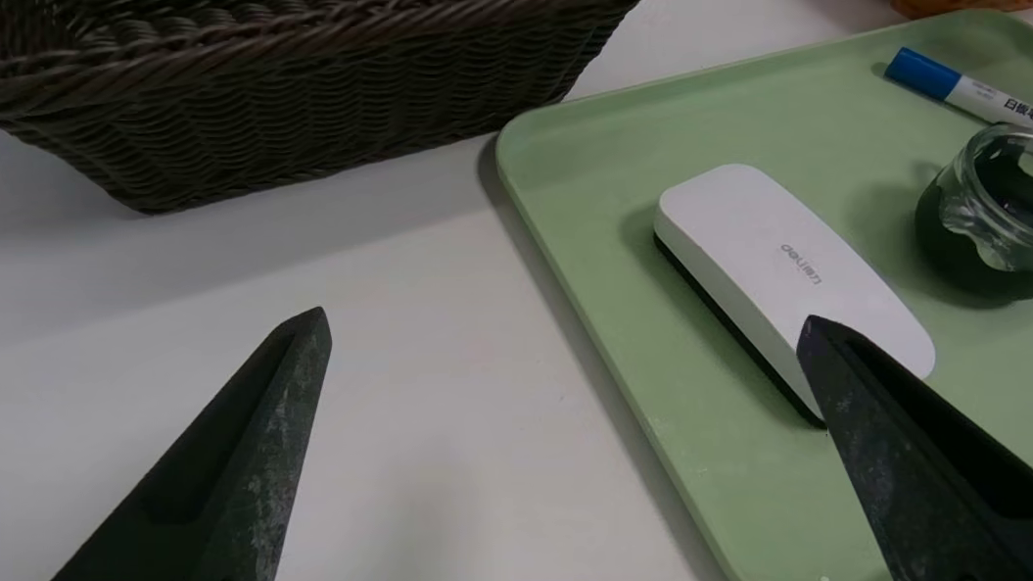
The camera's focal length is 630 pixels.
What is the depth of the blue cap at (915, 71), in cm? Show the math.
Actual size ≈ 3.7 cm
Endpoints: (893, 61), (953, 88)
Apparent size = √((953 − 893)² + (88 − 61)²) = 66 px
Depth = focal length × actual size ÷ apparent size = 630 × 3.7 ÷ 66 = 35.3 cm
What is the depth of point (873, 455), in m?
0.098
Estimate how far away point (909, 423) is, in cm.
9.1
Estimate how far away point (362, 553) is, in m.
0.226
